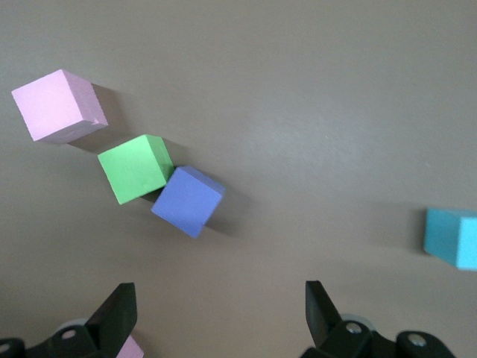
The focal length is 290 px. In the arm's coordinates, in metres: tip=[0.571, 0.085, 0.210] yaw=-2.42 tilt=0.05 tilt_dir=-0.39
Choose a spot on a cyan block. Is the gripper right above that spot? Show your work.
Cyan block: pixel (452, 237)
Spot straight below the gripper: (233, 213)
Error right in the picture ≈ 0.257 m
Error up in the picture ≈ -0.023 m
Picture right, in the arm's axes = (cos(yaw), sin(yaw)) = (cos(-2.42), sin(-2.42)) = (-0.751, -0.661)
Picture up, in the arm's axes = (-sin(yaw), cos(yaw)) = (0.661, -0.751)
Move = error right × picture right + error up × picture up = 0.257 × (-0.751, -0.661) + (-0.023) × (0.661, -0.751) = (-0.208, -0.153) m
Target = tip + move = (0.571, 0.085) + (-0.208, -0.153) = (0.363, -0.068) m
Length of the move = √((-0.208)² + (-0.153)²) = 0.258 m
Lined up (within 0.02 m)? 0.258 ≥ 0.02, so no
